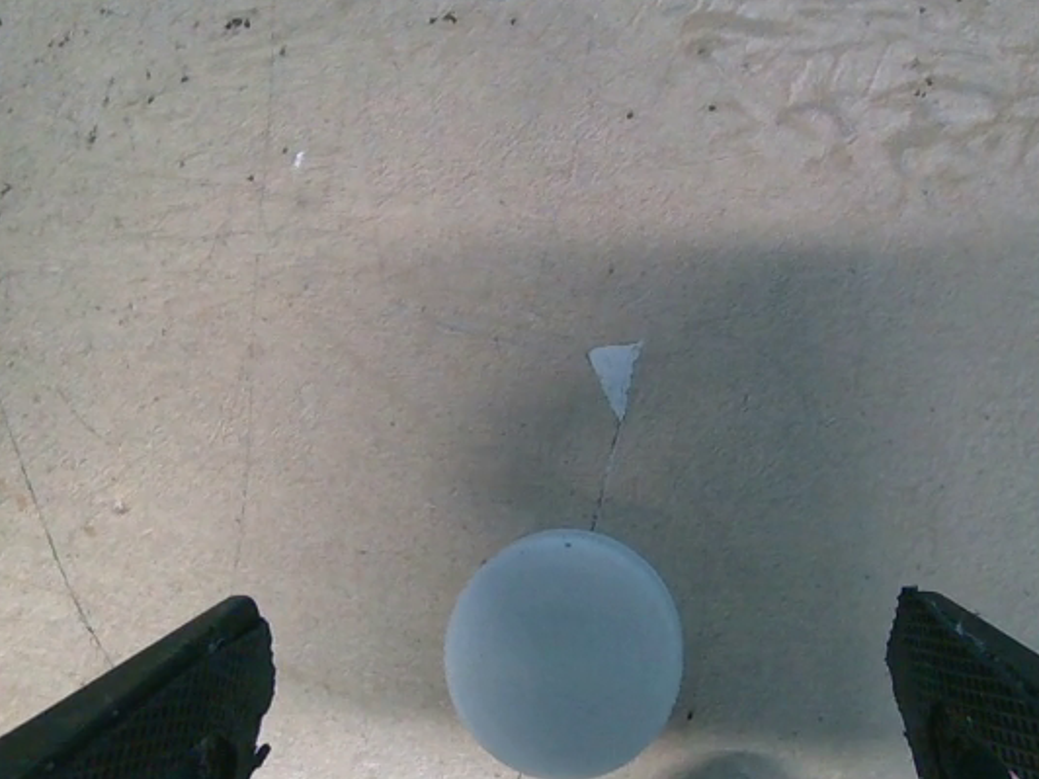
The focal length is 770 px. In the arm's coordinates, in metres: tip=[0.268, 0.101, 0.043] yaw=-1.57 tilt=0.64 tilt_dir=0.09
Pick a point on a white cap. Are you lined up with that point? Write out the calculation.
White cap: at (565, 651)
Spot straight below the gripper: (592, 607)
Error right in the image ≈ -0.004 m
Error up in the image ≈ -0.007 m
Image right, in the arm's axes = (cos(yaw), sin(yaw)) = (cos(-1.57), sin(-1.57)) = (0.001, -1.000)
Image up, in the arm's axes = (-sin(yaw), cos(yaw)) = (1.000, 0.001)
Move = error right * image right + error up * image up = -0.004 * (0.001, -1.000) + (-0.007) * (1.000, 0.001) = (-0.007, 0.004) m
New position = tip + move = (0.268, 0.101) + (-0.007, 0.004) = (0.261, 0.105) m
Distance to move = sqrt((-0.007)^2 + 0.004^2) = 0.008 m
Lined up (within 0.02 m)? 0.008 < 0.02, so yes
